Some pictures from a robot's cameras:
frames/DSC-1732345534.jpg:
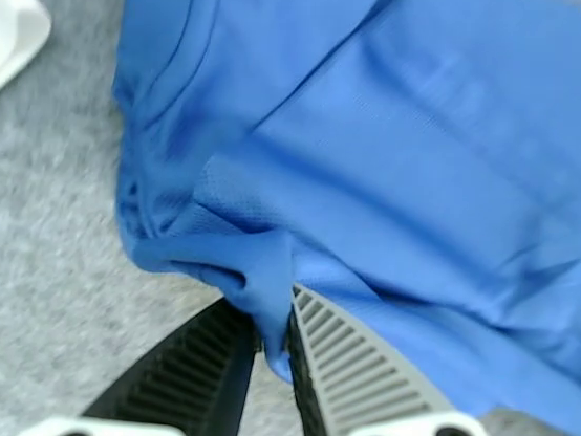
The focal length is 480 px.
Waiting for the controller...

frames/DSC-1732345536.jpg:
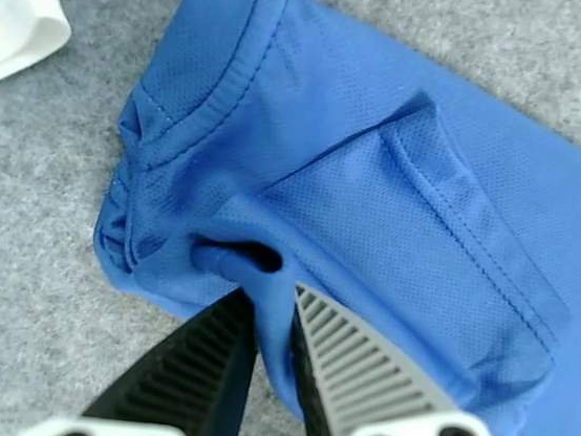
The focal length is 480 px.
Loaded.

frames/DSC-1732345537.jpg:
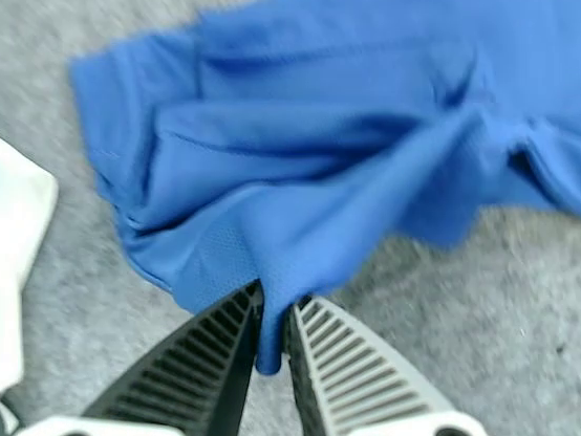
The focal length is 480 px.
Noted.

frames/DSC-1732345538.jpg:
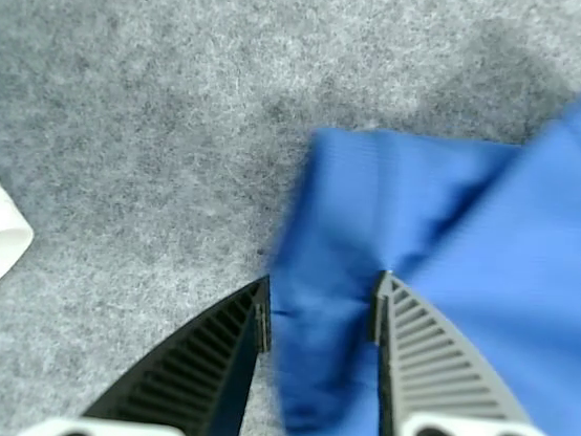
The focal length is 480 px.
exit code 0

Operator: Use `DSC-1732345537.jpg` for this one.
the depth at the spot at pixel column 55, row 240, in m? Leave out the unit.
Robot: 0.207
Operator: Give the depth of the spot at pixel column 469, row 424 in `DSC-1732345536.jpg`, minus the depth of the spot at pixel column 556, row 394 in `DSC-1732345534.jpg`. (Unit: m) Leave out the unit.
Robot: -0.096
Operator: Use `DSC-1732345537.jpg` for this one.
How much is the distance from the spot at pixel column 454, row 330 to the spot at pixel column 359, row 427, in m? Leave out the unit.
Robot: 0.132
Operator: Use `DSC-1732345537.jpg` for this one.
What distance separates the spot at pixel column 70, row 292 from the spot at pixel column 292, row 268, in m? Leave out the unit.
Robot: 0.125
